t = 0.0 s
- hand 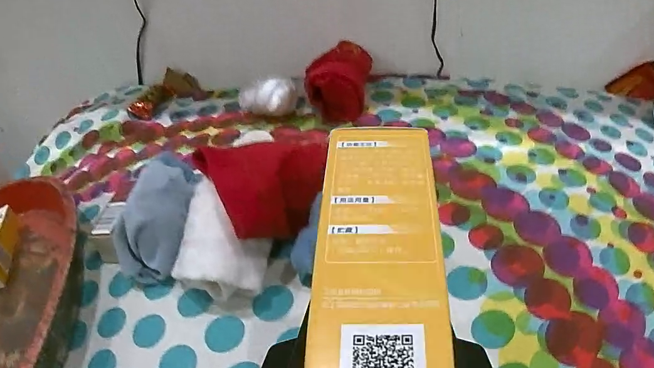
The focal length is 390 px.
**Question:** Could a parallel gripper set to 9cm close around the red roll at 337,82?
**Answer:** yep

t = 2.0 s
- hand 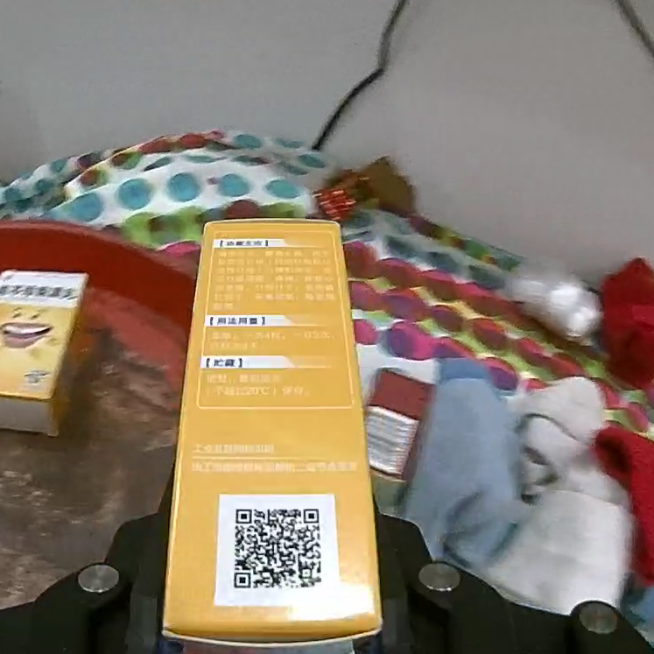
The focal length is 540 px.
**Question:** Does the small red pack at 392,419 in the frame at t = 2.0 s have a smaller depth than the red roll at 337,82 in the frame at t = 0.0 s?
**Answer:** yep

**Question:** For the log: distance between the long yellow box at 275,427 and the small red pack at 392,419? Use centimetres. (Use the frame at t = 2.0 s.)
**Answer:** approx. 17.2cm

